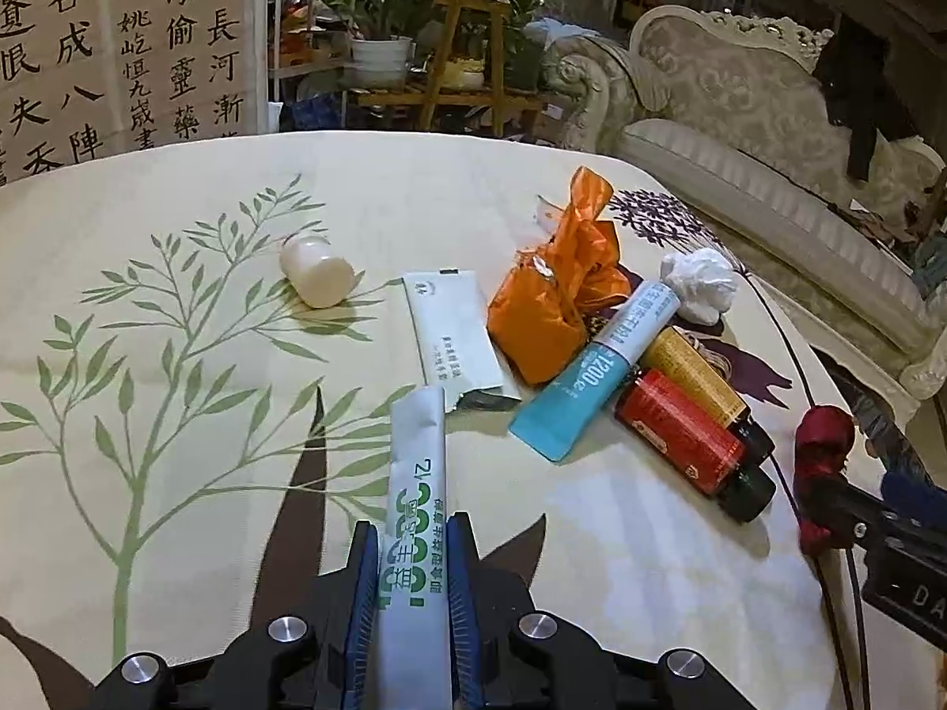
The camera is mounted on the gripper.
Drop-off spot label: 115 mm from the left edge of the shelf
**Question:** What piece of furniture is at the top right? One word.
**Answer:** Sofa

**Question:** Distance between the floral tablecloth near (89, 518) and the small white bottle near (318, 267) please
I need it in centimeters. Answer in JSON.
**Answer:** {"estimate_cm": 13.4}

**Question:** Grasp planning: width of the small white bottle near (318, 267), in centimeters? Answer in JSON.
**Answer:** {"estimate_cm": 2.3}

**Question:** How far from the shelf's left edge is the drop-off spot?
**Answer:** The drop-off spot is 115 mm from the shelf's left edge.

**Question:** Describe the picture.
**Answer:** A gripper holds a pale sachet with green print over a table with a plant-patterned cloth, where packets, small bottles and an orange bag lie, with a sofa and potted plants behind.

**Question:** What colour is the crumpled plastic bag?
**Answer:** The crumpled plastic bag is orange.

